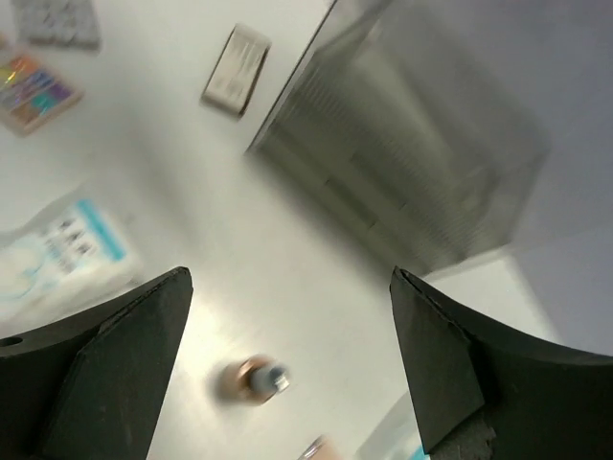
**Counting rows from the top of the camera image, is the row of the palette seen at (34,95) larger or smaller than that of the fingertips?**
smaller

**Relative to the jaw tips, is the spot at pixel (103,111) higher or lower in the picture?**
higher

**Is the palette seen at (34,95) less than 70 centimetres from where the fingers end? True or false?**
true

